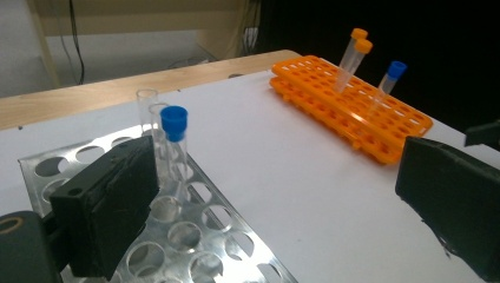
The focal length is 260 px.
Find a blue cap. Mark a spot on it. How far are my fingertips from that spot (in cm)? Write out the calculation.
Where the fingertips would meet: pixel (272, 146), depth: about 11.2 cm
Blue cap: pixel (173, 113), depth: about 15.6 cm
Ahead = object depth - fingertip depth = 15.6 - 11.2 = 4.4 cm
Right of the fingertips: about -5.6 cm
Down from the fingertips: about -1.9 cm
Distance = sqrt(ahead^2 + right^2 + down^2) = sqrt(4.4^2 + (-5.6)^2 + (-1.9)^2) = 7.4 cm
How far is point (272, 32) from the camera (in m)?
1.435
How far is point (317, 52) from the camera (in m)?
1.344
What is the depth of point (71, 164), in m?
0.175
